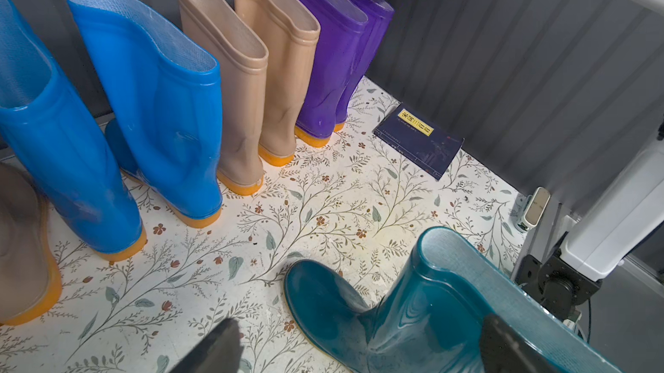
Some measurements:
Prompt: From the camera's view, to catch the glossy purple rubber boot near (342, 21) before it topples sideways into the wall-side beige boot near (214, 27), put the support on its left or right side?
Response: left

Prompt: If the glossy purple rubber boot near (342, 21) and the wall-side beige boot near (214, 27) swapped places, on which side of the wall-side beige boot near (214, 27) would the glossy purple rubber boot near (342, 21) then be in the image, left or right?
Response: left

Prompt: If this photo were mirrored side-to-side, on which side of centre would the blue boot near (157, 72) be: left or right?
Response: right

